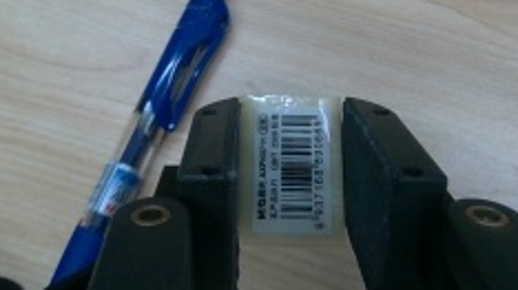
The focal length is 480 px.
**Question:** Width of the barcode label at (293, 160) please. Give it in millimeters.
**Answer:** 16 mm

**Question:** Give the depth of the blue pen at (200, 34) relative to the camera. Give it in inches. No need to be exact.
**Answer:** 6 in

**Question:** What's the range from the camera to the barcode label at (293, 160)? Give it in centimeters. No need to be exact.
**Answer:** 11 cm

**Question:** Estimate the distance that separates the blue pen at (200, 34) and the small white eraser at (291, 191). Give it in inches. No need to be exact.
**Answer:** 3 in

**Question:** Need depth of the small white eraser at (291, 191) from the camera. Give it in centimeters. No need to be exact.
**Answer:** 10 cm

